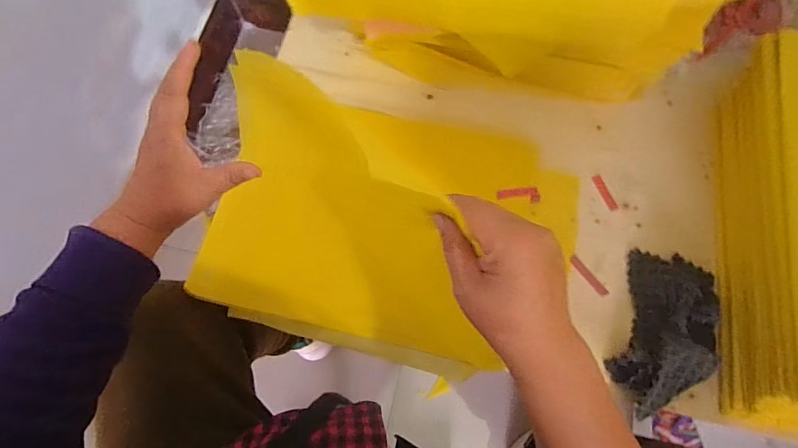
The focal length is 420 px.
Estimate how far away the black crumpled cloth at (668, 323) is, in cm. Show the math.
Opposite edges: (678, 254), (642, 419)
True span ≈ 17.8 cm
Span in the image = sqrt((678 - 642)^2 + (419 - 254)^2) = 169 px
Distance from the camera = focal length * true span / span in the image = 420 * 17.8 / 169 = 44.2 cm
